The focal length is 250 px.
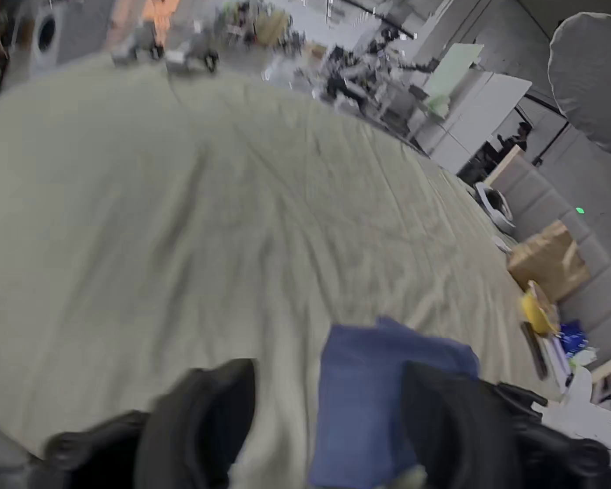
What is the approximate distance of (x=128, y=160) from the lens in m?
0.266

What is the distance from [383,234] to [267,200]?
19.5cm

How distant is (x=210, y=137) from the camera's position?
0.376m

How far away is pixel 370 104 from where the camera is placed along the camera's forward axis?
13.104ft

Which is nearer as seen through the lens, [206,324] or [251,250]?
[206,324]

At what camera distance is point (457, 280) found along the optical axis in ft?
1.360

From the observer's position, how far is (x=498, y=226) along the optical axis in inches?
34.50

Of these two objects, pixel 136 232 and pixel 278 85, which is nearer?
pixel 136 232

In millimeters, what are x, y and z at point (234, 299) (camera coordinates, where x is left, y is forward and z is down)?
(63, 211, 48)

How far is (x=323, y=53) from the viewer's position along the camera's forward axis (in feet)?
16.885

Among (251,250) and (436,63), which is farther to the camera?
(436,63)

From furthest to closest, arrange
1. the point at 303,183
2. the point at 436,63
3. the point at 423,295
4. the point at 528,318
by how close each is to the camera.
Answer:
1. the point at 436,63
2. the point at 528,318
3. the point at 303,183
4. the point at 423,295

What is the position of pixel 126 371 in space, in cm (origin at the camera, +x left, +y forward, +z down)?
(13.0, 13.3, 8.7)

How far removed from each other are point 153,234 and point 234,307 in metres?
0.110

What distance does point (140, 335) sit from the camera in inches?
6.10

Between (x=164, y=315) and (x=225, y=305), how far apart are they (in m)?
0.054

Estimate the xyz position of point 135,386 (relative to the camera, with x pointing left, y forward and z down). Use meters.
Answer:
(0.122, 0.130, 0.096)

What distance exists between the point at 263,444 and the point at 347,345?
118 mm

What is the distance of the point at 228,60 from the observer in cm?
320.5

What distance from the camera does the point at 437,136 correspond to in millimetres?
3290

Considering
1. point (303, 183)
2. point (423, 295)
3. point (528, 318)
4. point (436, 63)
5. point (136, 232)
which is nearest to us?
point (136, 232)

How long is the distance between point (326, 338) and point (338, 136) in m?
0.584

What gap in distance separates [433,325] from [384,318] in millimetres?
92
